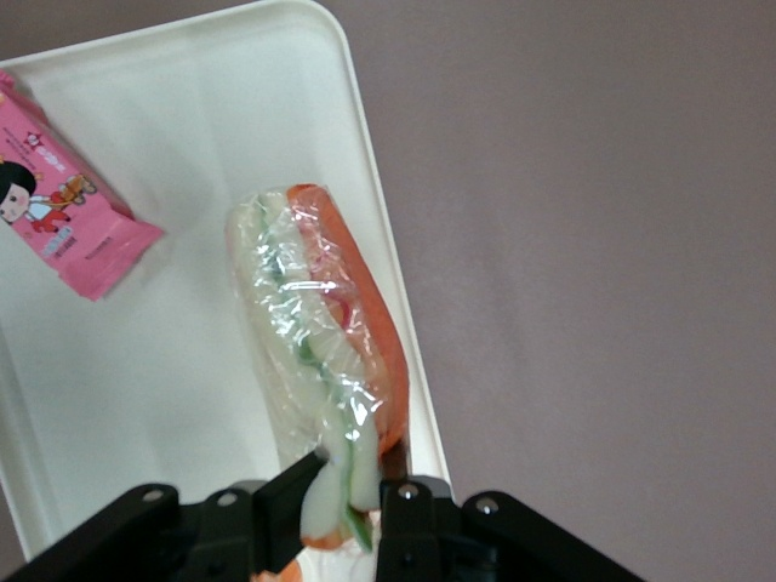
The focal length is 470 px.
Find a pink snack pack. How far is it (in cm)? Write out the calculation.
Location: (79, 227)
Endpoints: (10, 224), (78, 157)
Apparent size = √((78 - 10)² + (224 - 157)²) = 95 px
Real size ≈ 5.0 cm
Depth = focal length × real size / apparent size = 470 × 5.0 / 95 = 24.7 cm
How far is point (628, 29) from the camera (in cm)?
28.2
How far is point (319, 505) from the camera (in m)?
0.12
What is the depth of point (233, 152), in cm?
28.2
